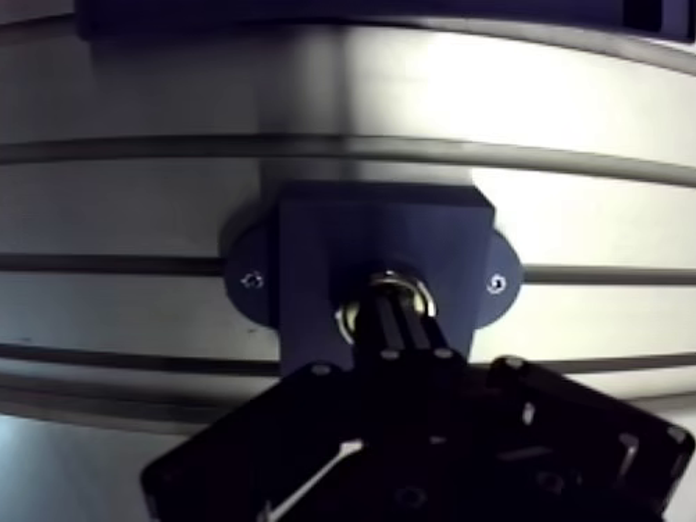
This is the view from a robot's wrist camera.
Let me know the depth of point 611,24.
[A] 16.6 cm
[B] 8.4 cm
A
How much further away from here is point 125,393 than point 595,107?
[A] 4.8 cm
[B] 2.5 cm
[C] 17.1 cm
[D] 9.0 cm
A
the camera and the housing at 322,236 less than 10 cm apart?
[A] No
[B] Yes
A
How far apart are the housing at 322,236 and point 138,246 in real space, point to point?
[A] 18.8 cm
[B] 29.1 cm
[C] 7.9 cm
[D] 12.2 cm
C
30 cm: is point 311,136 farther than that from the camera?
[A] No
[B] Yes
A
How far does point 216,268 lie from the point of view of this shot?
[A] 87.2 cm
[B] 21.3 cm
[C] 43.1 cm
B
